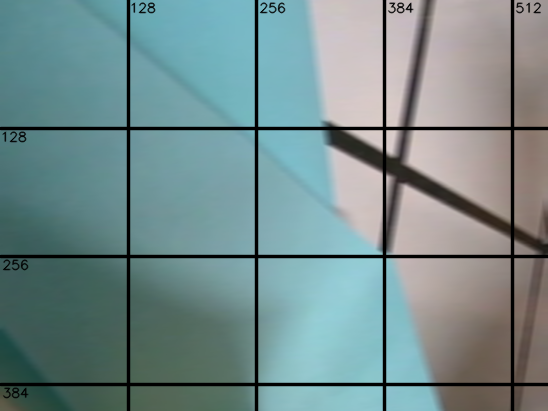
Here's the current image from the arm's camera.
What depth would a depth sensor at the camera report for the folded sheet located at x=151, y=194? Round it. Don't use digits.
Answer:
eight centimetres
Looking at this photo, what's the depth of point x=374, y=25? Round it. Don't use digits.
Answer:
twelve centimetres
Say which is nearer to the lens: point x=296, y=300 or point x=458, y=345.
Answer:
point x=296, y=300
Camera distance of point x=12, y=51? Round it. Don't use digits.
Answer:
six centimetres
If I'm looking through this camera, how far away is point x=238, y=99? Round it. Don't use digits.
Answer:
nine centimetres
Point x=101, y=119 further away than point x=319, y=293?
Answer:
nope
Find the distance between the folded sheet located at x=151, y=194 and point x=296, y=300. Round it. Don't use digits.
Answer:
three centimetres
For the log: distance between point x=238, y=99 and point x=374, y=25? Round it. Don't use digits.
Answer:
four centimetres
